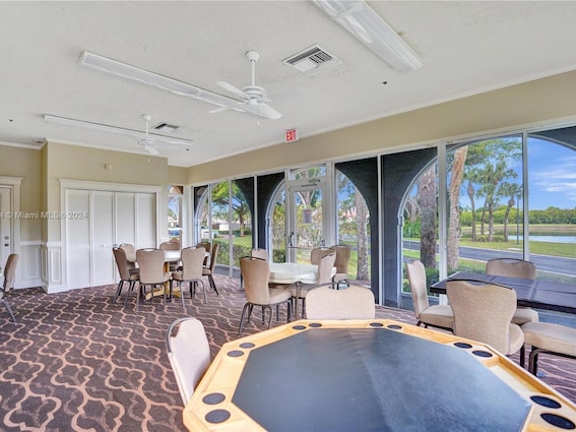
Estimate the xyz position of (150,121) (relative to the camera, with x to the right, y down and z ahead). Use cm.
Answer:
(-238, -164, 548)

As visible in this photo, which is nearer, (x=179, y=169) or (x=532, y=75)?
(x=532, y=75)

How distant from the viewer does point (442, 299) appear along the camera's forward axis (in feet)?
15.4

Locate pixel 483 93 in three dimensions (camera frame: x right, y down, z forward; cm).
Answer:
(257, -163, 425)

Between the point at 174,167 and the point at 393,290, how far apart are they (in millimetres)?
7218

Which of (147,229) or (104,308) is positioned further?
(147,229)

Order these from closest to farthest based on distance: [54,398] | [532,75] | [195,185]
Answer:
1. [54,398]
2. [532,75]
3. [195,185]

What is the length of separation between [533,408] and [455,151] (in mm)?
4115

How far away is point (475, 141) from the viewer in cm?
444

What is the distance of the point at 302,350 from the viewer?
168 centimetres

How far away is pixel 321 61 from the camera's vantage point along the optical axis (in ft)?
11.2

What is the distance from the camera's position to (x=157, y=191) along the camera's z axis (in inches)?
314

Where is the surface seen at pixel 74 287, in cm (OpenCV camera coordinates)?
(-454, 151, 669)

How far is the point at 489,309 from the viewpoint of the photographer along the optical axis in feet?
8.06

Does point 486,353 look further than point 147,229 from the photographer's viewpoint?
No

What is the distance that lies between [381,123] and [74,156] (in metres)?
6.37

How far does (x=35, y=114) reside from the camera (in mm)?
5016

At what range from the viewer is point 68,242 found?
6646mm

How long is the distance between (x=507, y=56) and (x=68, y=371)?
552 cm

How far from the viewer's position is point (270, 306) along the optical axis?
13.1 ft

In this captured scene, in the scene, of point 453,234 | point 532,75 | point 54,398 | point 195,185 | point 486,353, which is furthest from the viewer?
point 195,185

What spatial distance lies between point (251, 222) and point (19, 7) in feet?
19.2

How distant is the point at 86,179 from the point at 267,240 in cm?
424
